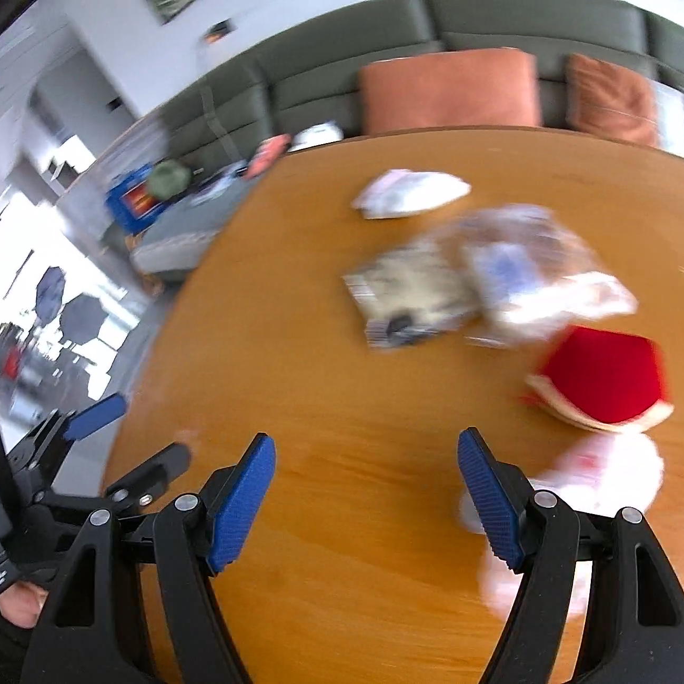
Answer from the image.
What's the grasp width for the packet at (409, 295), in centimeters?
About 7.9 centimeters across.
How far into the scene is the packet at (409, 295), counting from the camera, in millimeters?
Roughly 227 millimeters from the viewpoint.
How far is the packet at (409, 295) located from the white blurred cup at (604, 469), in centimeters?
~17.7 centimeters
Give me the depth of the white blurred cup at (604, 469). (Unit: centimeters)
Somewhere near 14.7 centimeters.
